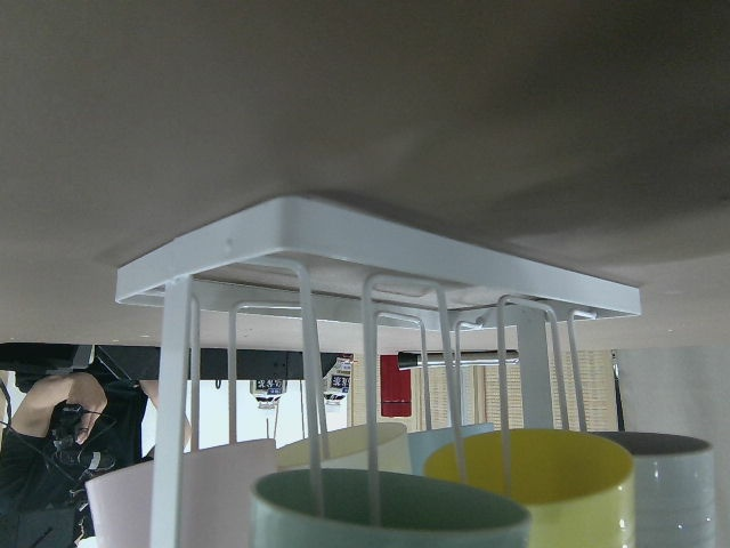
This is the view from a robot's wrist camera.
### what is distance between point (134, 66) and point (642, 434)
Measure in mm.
267

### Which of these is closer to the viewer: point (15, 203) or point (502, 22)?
point (502, 22)

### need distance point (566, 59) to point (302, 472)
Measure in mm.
139

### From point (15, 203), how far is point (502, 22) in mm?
135

